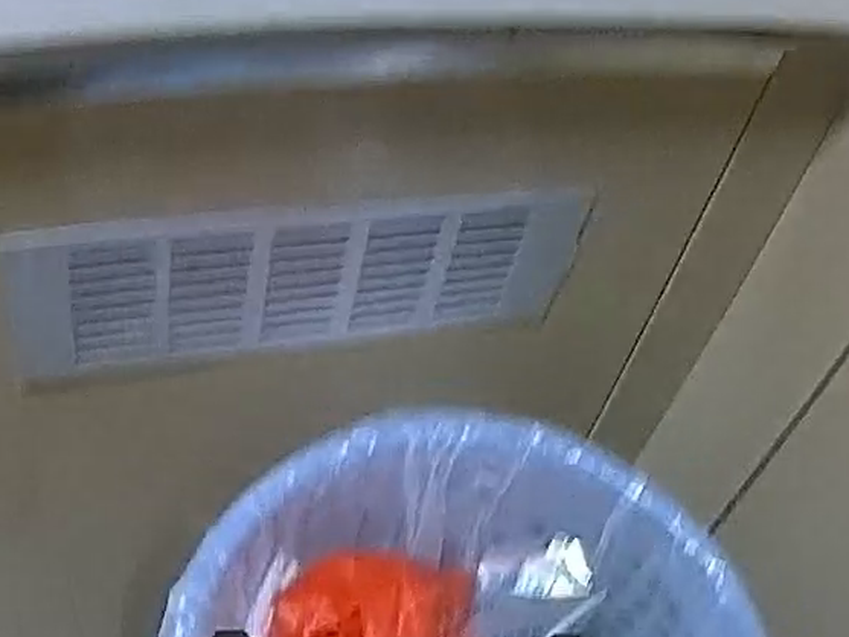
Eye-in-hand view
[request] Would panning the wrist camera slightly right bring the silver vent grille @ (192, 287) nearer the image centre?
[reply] no
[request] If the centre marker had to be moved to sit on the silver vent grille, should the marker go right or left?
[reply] left
